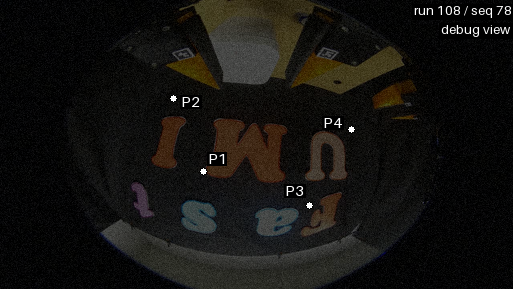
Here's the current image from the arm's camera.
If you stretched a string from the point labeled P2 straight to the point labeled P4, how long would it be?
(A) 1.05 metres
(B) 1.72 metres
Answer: A
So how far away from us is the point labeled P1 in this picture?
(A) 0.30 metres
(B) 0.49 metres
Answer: B
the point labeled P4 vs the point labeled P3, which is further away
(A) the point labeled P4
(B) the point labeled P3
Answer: A
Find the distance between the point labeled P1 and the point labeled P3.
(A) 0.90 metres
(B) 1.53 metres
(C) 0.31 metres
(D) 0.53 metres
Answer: D
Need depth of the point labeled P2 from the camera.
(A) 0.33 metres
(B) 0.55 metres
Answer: B
